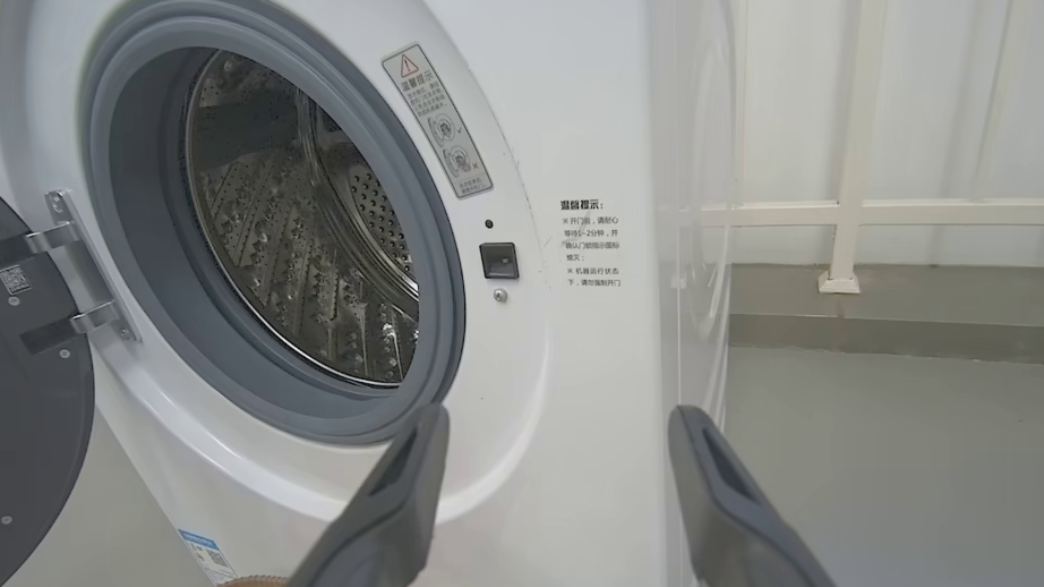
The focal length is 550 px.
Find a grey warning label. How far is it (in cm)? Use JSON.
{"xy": [408, 67], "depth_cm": 28.1}
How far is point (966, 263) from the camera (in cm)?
98.4
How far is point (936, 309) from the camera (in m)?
0.901
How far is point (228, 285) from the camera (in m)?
0.510
